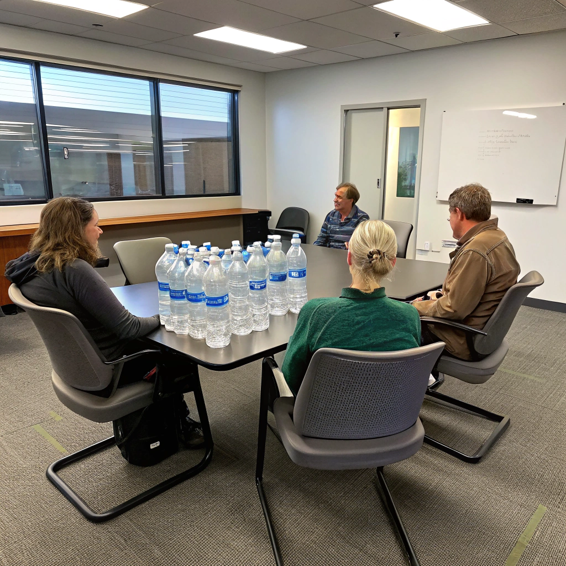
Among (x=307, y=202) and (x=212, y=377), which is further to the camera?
(x=307, y=202)

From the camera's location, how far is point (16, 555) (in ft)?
5.44

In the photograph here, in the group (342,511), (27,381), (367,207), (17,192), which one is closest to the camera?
(342,511)

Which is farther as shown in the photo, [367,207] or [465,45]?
[367,207]

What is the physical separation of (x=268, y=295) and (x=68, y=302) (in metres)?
0.81

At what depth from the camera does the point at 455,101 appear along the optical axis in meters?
4.95

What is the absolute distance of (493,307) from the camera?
2176mm

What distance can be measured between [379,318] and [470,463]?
4.13 feet

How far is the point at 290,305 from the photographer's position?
7.02 feet

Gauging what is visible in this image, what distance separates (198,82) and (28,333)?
12.4ft

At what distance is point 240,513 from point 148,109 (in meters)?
5.06

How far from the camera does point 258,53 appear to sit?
5.29 m

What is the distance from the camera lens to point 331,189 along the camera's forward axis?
620cm

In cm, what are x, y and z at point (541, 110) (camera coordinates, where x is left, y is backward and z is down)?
(-247, -440, -165)

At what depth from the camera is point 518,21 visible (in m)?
3.90

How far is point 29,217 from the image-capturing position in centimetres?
466

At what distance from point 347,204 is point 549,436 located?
7.49 feet

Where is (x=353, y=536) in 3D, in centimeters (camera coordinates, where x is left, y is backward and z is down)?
(-27, -176, 97)

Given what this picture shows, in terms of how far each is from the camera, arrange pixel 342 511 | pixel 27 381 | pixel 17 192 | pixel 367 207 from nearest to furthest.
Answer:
pixel 342 511
pixel 27 381
pixel 17 192
pixel 367 207

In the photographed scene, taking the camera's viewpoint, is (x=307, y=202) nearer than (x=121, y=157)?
No

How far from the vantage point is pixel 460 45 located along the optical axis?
479cm

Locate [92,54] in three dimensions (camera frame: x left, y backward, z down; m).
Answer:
(2.02, -4.87, -2.42)

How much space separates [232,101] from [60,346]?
5.57 meters
